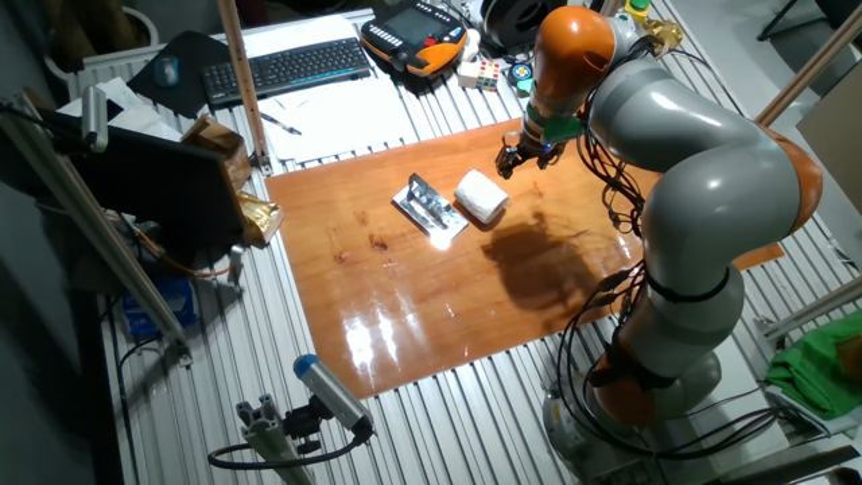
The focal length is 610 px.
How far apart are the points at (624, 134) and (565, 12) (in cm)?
24.7
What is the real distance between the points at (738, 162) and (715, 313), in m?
0.21
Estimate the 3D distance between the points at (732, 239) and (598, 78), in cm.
40.1
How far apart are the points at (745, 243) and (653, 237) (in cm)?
10.1
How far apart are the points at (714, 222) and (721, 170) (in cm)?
6.5
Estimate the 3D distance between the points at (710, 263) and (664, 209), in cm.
8.9
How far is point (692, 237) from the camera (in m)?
0.71
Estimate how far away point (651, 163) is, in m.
0.86
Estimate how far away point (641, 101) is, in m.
0.83
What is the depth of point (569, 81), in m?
1.00
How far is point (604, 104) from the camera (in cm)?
87.6
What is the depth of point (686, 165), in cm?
73.9
